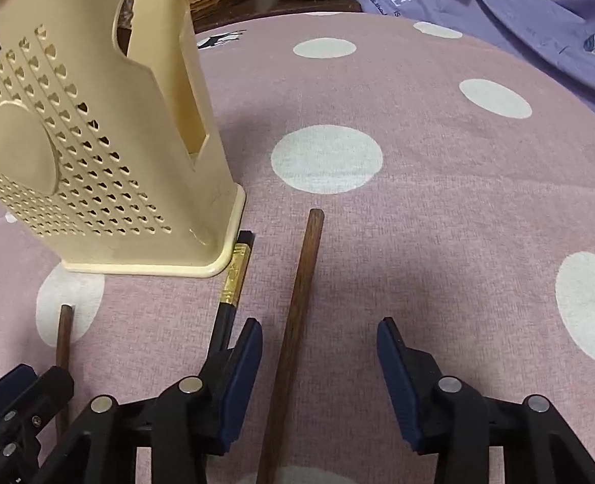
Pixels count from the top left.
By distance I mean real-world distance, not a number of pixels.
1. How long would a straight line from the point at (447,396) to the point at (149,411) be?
3 inches
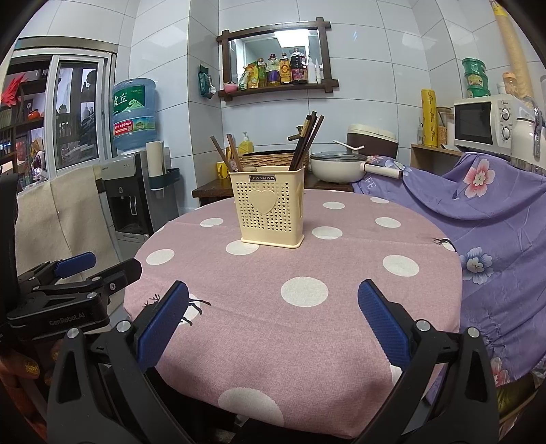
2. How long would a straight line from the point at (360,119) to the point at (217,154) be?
38 inches
